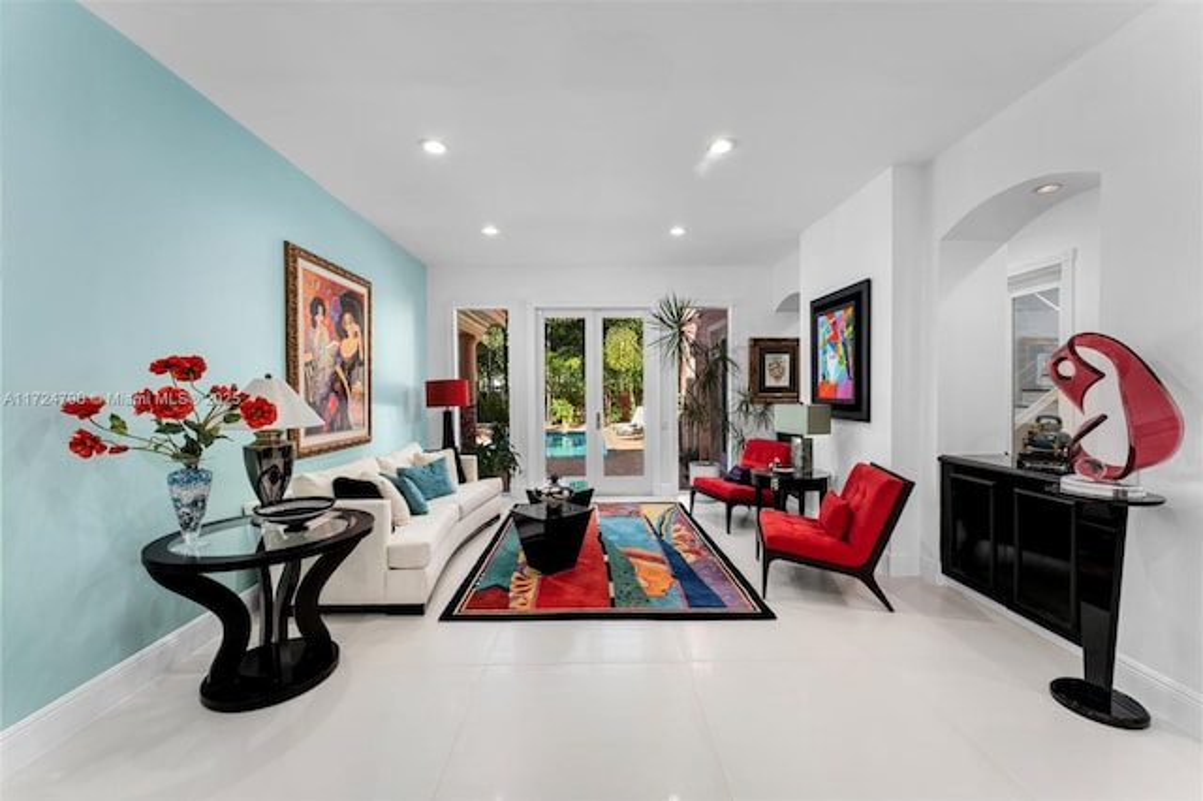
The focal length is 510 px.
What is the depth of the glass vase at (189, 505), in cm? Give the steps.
Edge pixels: (190, 466), (190, 546)
True size: about 34.5 cm
Size in the image = 546 - 466 = 80 px
Distance = focal length * true size / size in the image = 510 * 34.5 / 80 = 219.9 cm
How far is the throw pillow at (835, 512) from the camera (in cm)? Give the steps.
Edge pixels: (835, 491), (835, 538)
True size: about 30.7 cm
Size in the image = 538 - 491 = 47 px
Distance = focal length * true size / size in the image = 510 * 30.7 / 47 = 333.1 cm
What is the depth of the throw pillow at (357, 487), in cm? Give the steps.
Edge pixels: (332, 487), (379, 487)
True size: about 29.4 cm
Size in the image = 379 - 332 = 47 px
Distance = focal length * true size / size in the image = 510 * 29.4 / 47 = 319.0 cm
